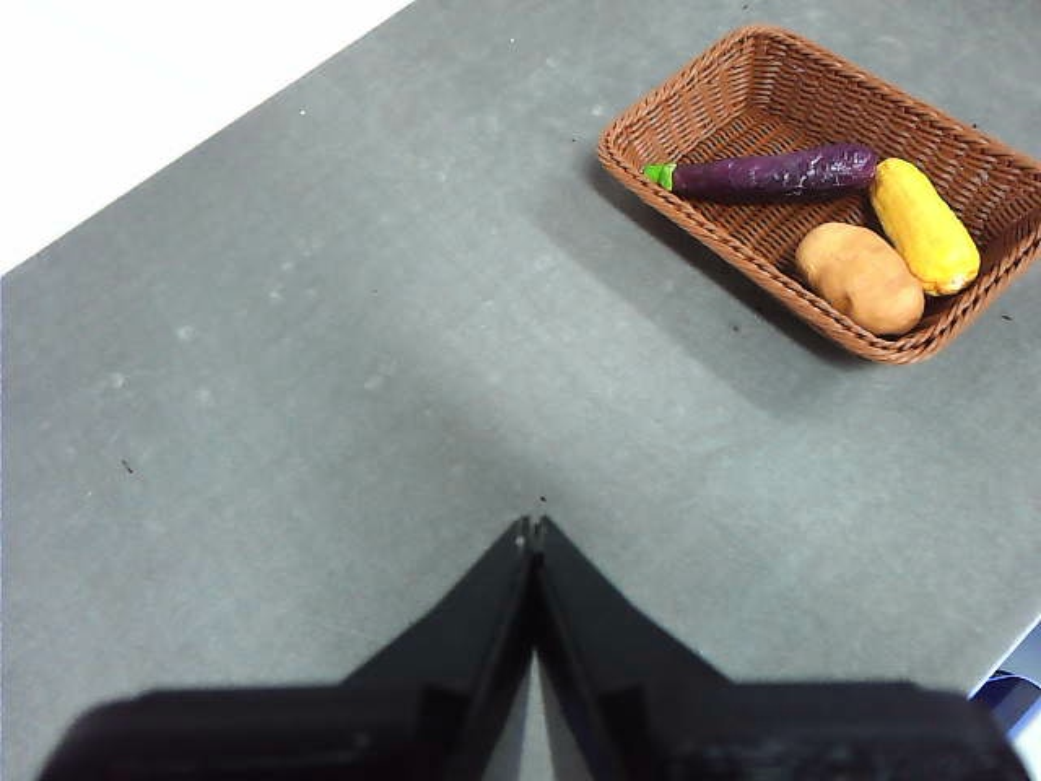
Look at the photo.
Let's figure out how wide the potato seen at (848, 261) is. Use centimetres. My estimate is 5.0 centimetres.
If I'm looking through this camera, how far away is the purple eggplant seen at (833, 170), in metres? 0.525 metres.
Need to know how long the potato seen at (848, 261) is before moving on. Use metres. around 0.091 metres
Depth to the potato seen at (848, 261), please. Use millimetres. Estimated at 479 millimetres.
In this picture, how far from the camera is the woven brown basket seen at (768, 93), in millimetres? 629 millimetres, roughly.
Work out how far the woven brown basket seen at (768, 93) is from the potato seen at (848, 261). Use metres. About 0.226 metres.
